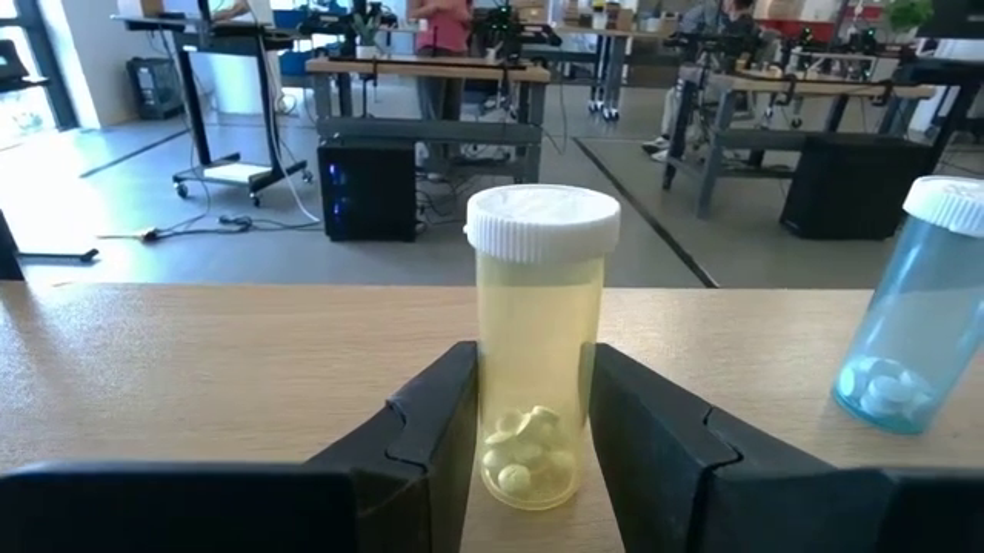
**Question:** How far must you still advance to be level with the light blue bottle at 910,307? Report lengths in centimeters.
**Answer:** 1.3 centimeters

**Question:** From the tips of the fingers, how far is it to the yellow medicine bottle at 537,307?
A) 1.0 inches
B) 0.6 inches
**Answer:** A)

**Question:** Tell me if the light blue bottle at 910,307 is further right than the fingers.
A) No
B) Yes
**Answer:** B)

